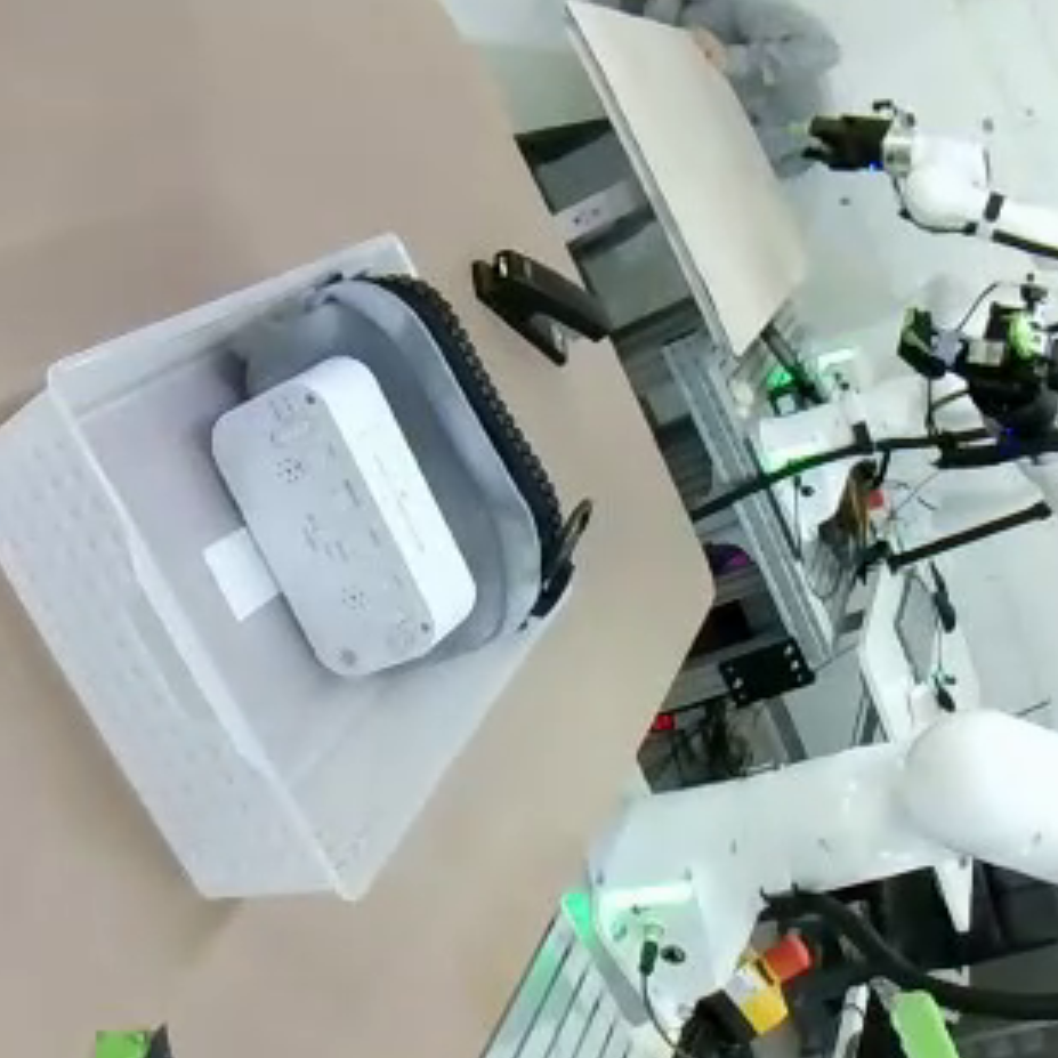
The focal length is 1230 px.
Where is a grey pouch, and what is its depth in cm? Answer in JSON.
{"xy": [487, 484], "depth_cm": 57.5}
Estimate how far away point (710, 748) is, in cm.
316.8
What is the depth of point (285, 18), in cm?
73.7
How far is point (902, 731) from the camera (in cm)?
218.5
